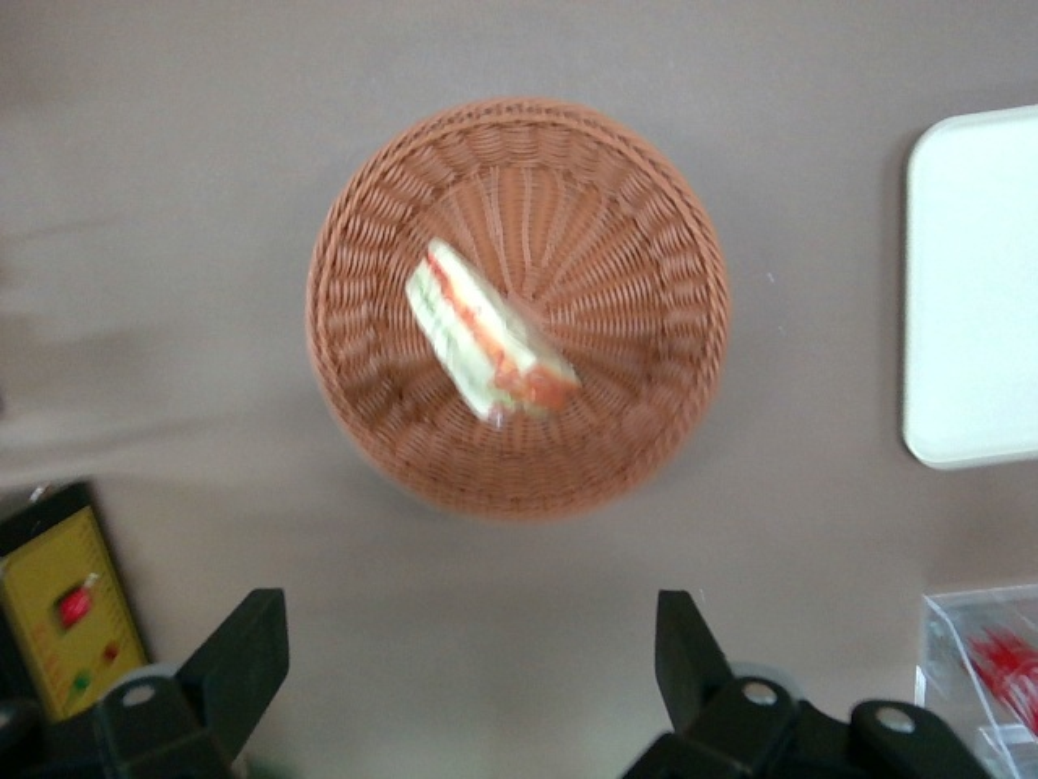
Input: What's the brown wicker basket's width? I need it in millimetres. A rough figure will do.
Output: 287mm
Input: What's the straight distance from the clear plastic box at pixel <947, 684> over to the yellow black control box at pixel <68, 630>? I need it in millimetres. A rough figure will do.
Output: 738mm
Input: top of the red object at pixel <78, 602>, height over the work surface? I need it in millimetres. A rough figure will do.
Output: 71mm
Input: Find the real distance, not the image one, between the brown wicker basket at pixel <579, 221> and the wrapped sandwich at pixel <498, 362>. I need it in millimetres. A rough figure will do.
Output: 151mm
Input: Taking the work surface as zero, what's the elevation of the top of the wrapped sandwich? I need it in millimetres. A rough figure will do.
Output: 134mm
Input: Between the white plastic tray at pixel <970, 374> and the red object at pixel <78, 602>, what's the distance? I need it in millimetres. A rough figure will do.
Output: 725mm
